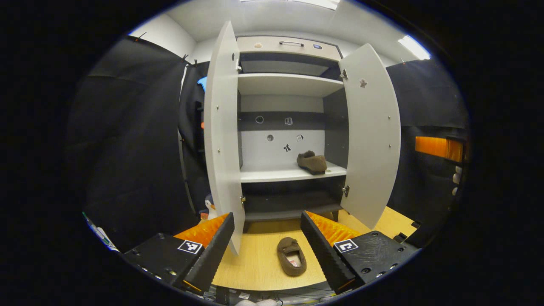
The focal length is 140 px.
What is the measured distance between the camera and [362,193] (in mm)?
408

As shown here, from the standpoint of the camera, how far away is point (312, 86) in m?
0.568

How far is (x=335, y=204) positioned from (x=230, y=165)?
51.0 centimetres

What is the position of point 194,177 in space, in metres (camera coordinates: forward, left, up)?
(1.048, 0.670, -0.210)

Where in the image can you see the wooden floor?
(263, 263)

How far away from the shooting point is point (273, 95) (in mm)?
737

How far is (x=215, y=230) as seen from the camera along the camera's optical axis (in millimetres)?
100

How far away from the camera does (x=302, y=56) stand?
476 mm

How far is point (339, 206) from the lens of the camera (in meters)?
0.528

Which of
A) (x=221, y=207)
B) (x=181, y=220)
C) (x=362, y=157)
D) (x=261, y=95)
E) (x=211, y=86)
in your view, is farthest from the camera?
(x=181, y=220)

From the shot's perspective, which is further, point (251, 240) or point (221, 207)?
point (251, 240)

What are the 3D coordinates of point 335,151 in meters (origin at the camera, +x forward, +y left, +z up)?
(0.666, -0.347, 0.024)

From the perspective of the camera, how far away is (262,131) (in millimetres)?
769

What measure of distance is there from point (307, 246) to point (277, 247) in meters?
0.125

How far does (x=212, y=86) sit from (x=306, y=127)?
669 millimetres

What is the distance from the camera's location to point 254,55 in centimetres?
46.2

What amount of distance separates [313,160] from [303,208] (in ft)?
0.818

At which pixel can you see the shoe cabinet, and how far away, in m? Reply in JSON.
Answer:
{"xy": [289, 110], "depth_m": 0.763}

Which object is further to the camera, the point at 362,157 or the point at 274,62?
the point at 274,62
